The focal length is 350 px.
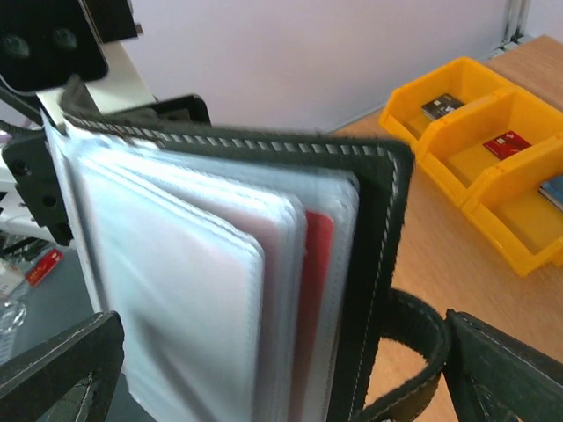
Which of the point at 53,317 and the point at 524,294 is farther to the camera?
the point at 53,317

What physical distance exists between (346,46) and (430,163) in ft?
0.961

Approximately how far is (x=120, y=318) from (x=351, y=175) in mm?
75

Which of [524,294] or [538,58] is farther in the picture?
[538,58]

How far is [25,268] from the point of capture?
80.2 cm

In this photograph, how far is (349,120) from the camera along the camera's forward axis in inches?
31.02

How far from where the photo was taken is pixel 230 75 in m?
0.650

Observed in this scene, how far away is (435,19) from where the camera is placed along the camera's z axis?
673mm

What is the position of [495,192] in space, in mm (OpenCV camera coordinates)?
(299, -21, 473)

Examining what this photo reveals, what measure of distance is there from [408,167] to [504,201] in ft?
1.738

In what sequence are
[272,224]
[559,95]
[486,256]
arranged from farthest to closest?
[559,95] > [486,256] > [272,224]

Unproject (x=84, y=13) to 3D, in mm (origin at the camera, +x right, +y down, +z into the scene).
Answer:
(-78, -78, 138)

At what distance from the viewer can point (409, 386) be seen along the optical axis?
0.070 meters

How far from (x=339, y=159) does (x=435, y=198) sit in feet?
1.777

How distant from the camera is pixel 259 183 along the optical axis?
6.8cm

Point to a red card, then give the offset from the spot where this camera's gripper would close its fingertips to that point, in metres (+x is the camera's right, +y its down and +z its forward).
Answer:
[317, 290], offset (0.007, -0.017, -0.024)

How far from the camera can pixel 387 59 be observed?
0.709m

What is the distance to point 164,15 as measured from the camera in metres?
0.550
